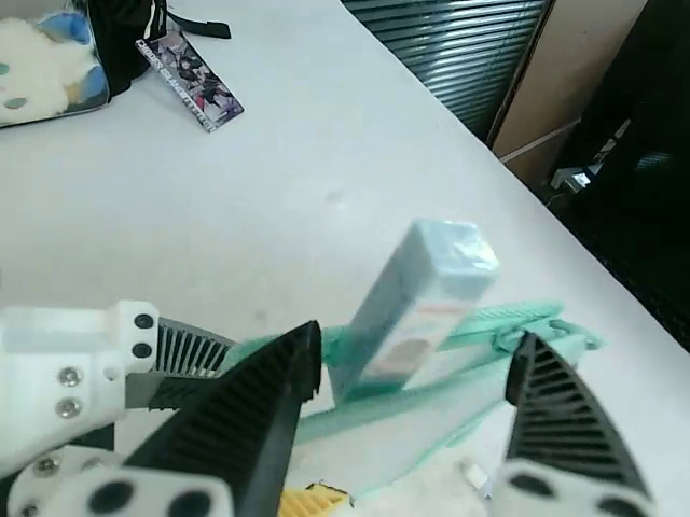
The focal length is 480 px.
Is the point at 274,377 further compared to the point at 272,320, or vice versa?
the point at 272,320

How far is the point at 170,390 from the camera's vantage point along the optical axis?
0.543 ft

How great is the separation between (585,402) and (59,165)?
16.49 inches

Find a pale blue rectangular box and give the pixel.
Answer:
(415, 296)

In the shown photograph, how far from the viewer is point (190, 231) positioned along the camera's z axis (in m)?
0.38

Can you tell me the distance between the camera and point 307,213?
0.42 meters

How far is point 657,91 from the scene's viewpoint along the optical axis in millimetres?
511

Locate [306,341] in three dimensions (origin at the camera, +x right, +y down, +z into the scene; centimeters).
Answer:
(-1.3, 2.1, 12.5)

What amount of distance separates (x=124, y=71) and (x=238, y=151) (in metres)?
0.12

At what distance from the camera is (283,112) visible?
0.48 meters

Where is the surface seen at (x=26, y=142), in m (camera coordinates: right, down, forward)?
(-0.268, -0.094, 0.394)

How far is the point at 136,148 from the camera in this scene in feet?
1.36

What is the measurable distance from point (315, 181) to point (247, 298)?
135mm

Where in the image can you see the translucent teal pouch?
(506, 324)

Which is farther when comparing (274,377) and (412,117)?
(412,117)

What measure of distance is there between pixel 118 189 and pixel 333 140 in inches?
7.79

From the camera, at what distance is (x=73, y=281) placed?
341 millimetres

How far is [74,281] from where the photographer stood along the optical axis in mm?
341
